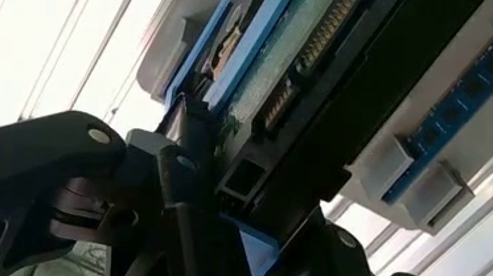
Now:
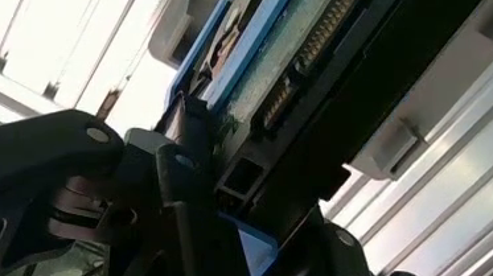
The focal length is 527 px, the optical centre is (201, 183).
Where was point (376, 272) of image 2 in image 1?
out of view
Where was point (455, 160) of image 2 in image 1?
out of view
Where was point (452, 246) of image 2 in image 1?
out of view
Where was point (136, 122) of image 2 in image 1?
hidden
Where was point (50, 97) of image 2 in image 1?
hidden
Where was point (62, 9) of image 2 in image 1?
[33, 32]
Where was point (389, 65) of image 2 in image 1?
on the gripper
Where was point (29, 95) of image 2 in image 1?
out of view
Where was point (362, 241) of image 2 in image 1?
out of view
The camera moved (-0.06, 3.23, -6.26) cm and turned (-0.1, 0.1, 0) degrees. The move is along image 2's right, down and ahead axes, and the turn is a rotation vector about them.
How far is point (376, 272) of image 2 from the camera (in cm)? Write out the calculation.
In image 1: out of view, so can't triangulate
Estimated depth ~ 46.6 cm
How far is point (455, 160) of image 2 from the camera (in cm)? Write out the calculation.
In image 1: out of view, so can't triangulate
Estimated depth ~ 40.3 cm
